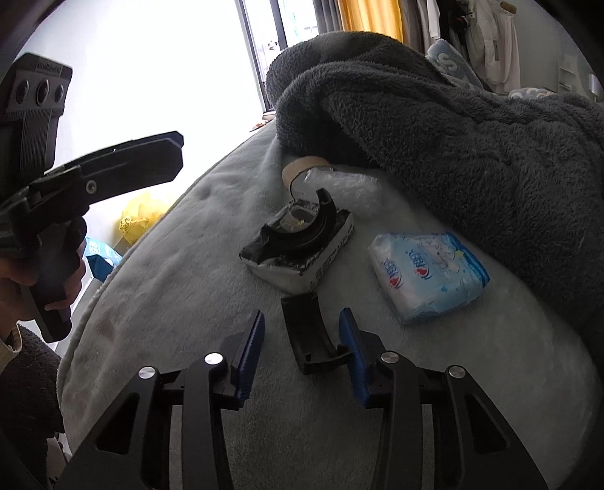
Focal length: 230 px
The blue tissue pack is less than 7 in from camera, true? Answer in JSON.
=> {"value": true}
Give the depth of the yellow bag relative to the camera. Give it in inches. Answer in JSON.
=> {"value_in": 34.8}
Point to the pale grey bed cover, then give the depth in inches. Answer in JSON.
=> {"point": [158, 294], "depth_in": 5.7}
